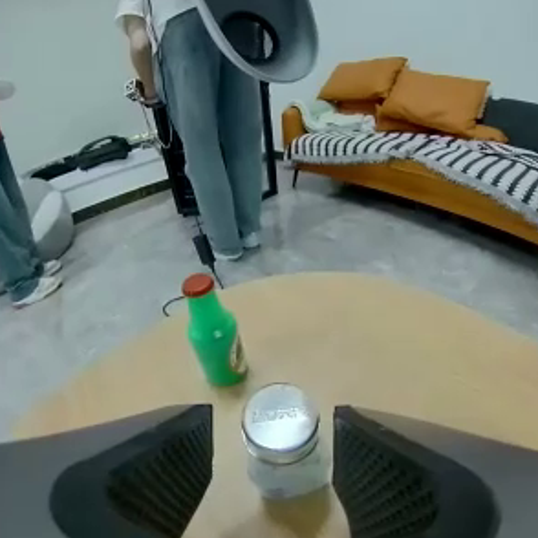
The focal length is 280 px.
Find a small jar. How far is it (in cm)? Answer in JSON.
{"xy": [286, 452], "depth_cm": 9.7}
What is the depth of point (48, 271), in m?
1.320
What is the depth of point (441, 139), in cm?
120.5
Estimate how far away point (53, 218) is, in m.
1.449
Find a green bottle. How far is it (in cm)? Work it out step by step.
Location: (213, 333)
Edges: (188, 336), (234, 323)
Size in the image = √((234 - 188)² + (336 - 323)²) = 48 px
Real size ≈ 3.3 cm
Distance from the camera = focal length · real size / size in the image = 280 · 3.3 / 48 = 19.2 cm
